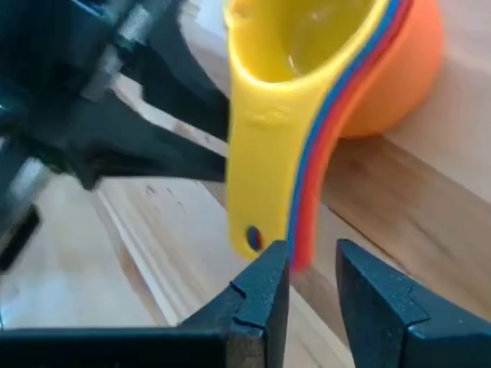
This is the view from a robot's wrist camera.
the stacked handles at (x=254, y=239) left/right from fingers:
2.2 centimeters to the left.
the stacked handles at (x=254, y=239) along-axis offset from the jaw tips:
2.6 centimeters.
